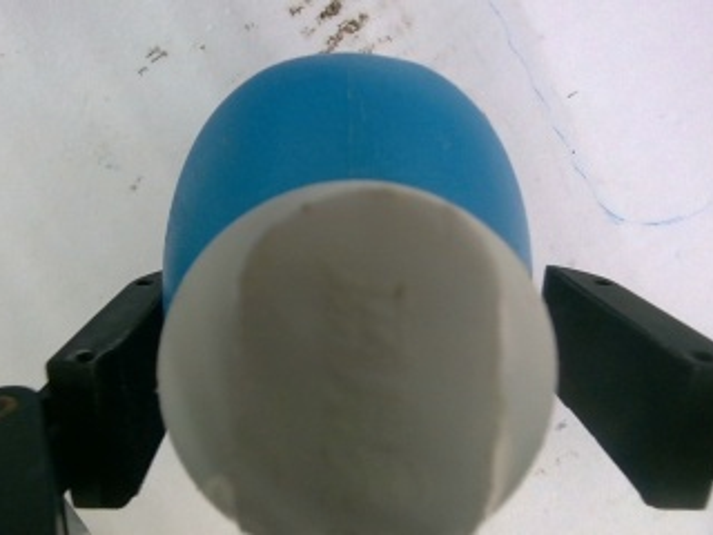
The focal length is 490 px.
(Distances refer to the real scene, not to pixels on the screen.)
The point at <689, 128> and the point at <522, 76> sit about 7.8 cm from each other.
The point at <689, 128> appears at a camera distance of 22.5 cm.
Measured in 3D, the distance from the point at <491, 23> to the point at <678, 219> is 12.3 cm.
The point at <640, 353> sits 7.9 cm from the camera.
